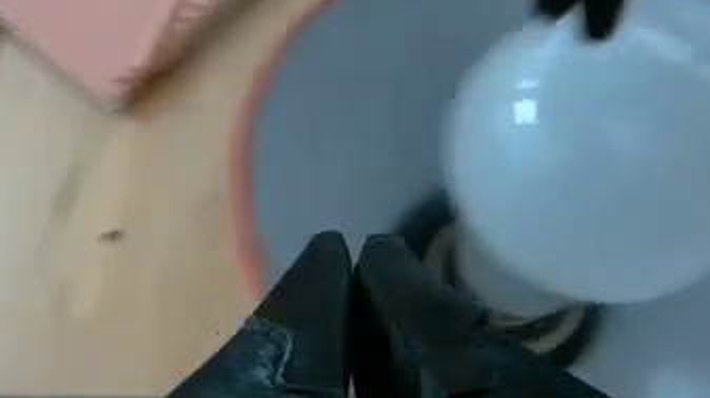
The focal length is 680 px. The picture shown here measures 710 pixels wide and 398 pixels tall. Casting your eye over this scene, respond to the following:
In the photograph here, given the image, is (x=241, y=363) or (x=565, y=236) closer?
(x=241, y=363)

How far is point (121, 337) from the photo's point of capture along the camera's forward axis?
0.263 m

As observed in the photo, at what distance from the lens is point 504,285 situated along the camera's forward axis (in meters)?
0.136

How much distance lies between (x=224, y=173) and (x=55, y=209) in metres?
0.077

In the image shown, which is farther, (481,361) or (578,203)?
(578,203)

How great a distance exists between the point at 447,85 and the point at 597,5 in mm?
67

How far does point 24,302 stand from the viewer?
0.894ft

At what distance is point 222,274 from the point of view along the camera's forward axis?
27.0cm

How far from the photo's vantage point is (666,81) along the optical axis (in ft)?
0.396

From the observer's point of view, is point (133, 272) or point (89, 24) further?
point (89, 24)

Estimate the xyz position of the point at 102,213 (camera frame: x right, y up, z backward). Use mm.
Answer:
(-109, -6, -286)

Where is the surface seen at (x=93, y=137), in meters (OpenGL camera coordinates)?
(-0.120, 0.028, -0.303)

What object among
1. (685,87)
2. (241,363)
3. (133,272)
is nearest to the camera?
(241,363)

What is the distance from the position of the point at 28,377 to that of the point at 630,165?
234 millimetres

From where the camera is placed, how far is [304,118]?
144mm

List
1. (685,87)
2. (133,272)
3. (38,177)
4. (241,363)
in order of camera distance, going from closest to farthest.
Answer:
1. (241,363)
2. (685,87)
3. (133,272)
4. (38,177)

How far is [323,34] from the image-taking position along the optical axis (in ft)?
0.486

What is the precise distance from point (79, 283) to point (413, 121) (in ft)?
0.589

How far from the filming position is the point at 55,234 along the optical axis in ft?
0.934

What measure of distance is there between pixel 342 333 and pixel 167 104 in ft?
0.840

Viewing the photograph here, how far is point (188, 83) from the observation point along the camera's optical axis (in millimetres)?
312

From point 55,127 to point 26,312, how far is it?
0.089 m

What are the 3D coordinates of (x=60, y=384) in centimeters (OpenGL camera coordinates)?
(-11.3, -7.1, -25.7)
